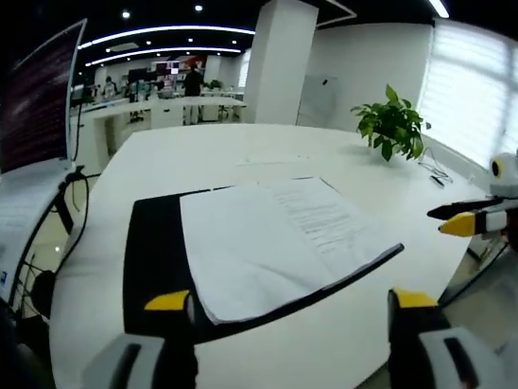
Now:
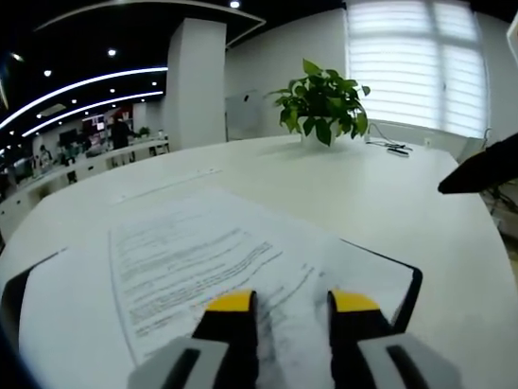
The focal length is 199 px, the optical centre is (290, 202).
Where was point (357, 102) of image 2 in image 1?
[419, 134]
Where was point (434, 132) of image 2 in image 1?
[481, 170]
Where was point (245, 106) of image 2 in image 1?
[322, 89]
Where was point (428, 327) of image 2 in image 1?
[398, 263]
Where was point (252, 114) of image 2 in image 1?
[328, 99]
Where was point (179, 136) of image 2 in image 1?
[256, 103]
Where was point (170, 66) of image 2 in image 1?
[257, 36]
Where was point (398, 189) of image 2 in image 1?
[417, 210]
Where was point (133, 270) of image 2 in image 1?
[291, 210]
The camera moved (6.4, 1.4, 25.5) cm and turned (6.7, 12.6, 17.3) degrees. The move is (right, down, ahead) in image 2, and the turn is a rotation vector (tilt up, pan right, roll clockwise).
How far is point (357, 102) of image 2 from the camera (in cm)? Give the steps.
In image 1: (419, 134)
Lens distortion: too large to triangulate
Depth by eye ~ 67.1 cm
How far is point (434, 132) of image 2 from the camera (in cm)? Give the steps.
In image 1: (481, 170)
Lens distortion: too large to triangulate
Depth by eye ~ 160.8 cm
